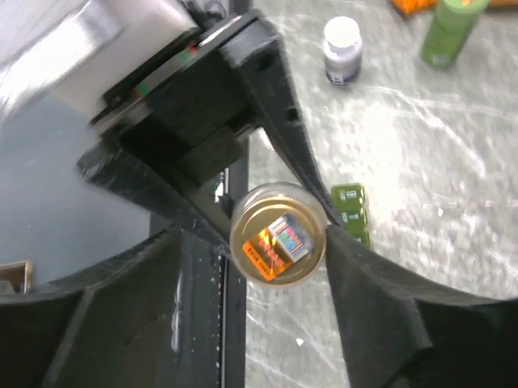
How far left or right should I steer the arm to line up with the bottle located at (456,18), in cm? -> 21.7 centimetres to the right or so.
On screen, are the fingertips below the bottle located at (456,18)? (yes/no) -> Yes.
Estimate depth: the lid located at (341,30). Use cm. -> Approximately 39.0 centimetres.
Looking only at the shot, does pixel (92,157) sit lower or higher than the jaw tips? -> In the shot, pixel (92,157) appears higher than the jaw tips.
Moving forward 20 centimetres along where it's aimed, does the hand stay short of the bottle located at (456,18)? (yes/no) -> Yes
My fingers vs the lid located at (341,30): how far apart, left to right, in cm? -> About 9.6 centimetres to the right, I think.
